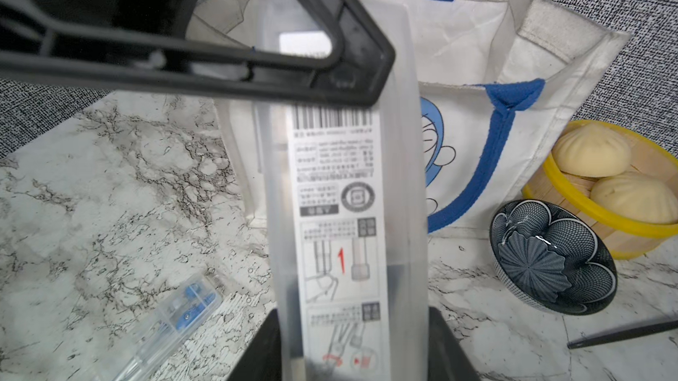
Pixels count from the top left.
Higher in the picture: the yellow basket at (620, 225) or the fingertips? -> The yellow basket at (620, 225)
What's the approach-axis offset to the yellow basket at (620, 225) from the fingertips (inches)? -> Around 7.2 inches
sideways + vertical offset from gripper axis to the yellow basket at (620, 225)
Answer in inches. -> Right 11.3 inches; down 3.8 inches
